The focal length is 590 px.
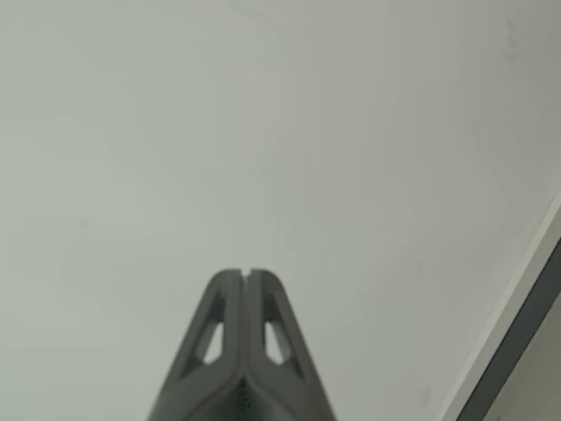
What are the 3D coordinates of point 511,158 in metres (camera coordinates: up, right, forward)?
(0.058, 0.259, 0.671)

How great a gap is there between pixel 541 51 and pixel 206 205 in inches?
15.42

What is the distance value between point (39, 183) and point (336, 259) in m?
0.357

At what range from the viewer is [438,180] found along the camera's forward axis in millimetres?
677

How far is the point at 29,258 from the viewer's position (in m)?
0.680

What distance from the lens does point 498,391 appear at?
83.5cm

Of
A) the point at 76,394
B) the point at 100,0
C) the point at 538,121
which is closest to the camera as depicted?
the point at 100,0

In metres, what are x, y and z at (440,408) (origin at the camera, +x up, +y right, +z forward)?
(-0.287, 0.229, 0.832)

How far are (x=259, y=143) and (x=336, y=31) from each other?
0.139 meters

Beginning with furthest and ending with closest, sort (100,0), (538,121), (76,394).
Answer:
(76,394), (538,121), (100,0)

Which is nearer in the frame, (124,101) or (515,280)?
(124,101)

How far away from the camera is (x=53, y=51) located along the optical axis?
582 millimetres

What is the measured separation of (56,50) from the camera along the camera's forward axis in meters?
0.582

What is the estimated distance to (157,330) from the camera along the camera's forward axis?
2.425ft

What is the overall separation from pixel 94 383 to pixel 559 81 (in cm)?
67.8

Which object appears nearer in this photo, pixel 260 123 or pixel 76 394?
pixel 260 123

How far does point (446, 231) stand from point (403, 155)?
0.382 feet

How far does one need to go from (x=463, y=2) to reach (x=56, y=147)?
446mm

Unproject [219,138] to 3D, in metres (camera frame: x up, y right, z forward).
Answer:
(0.077, -0.068, 0.635)

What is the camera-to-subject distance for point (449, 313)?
0.759m

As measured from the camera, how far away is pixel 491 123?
0.651 m

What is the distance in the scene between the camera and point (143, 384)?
77.3 cm
